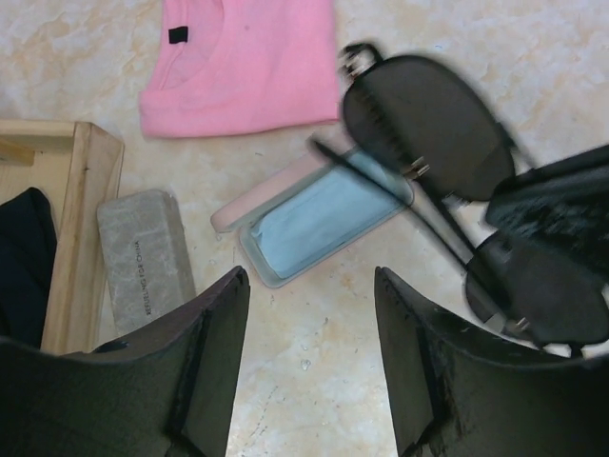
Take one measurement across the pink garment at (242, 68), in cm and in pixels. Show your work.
True span ~ 18.7 cm
Edges: (155, 68), (335, 68)
Span in the image = 335 - 155 = 180 px
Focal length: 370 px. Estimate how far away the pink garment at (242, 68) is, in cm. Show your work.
Depth = focal length * true span / span in the image = 370 * 18.7 / 180 = 38.4 cm
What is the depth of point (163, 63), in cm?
38.5
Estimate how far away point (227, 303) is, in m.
0.11
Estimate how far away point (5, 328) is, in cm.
31.4
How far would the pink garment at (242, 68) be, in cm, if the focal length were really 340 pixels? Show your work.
Depth = focal length * true span / span in the image = 340 * 18.7 / 180 = 35.3 cm
